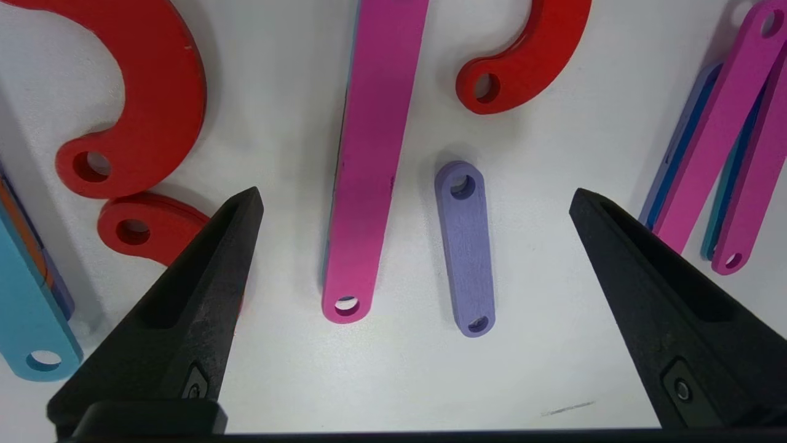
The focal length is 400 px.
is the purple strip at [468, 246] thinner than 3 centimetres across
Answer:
Yes
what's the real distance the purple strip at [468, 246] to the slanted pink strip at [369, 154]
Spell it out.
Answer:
Six centimetres
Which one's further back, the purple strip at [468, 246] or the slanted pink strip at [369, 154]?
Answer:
The purple strip
